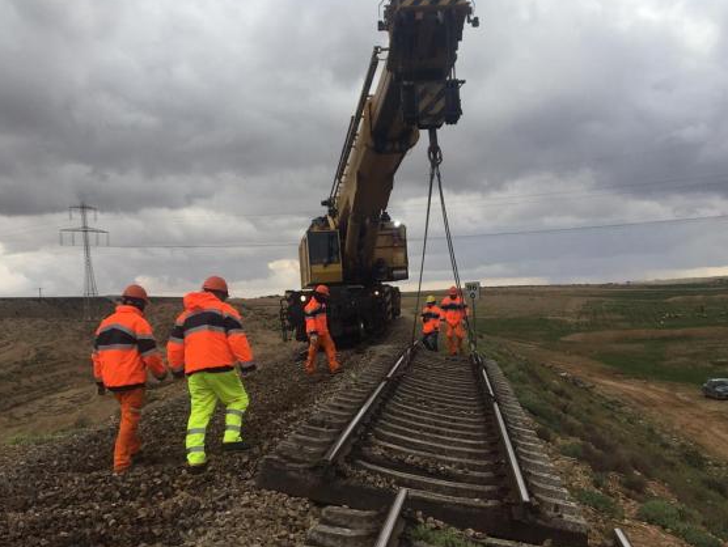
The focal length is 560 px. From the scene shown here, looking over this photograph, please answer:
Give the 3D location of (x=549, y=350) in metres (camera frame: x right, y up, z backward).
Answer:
(12.68, -5.25, -38.23)

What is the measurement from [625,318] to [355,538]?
6149 cm

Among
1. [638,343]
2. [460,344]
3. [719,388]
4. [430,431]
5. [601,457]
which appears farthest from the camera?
[638,343]

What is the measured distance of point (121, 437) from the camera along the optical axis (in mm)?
5863

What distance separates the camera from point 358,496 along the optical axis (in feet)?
14.6

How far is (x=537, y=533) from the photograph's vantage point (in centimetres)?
402

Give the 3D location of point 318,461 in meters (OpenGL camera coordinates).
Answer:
(-0.38, -1.57, -4.71)

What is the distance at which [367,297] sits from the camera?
15.6m

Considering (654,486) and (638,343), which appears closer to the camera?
(654,486)

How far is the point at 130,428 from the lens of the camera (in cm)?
590

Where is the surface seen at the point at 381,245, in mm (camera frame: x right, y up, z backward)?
(526, 823, -16633)

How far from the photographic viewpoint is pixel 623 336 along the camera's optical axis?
42.2 metres

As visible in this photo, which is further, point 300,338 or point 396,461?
point 300,338

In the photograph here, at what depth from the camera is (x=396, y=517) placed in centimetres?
363

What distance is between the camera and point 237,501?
4556 millimetres

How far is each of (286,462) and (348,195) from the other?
8.89 meters

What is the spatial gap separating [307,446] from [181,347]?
1823 millimetres

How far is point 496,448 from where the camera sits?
5.91 meters

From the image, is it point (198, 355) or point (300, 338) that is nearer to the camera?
point (198, 355)

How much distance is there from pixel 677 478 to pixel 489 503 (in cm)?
790

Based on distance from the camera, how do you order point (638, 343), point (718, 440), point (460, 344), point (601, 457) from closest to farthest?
point (601, 457)
point (460, 344)
point (718, 440)
point (638, 343)

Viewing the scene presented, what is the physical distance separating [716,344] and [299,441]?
39.8 metres

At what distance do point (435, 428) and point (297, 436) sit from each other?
1729 mm
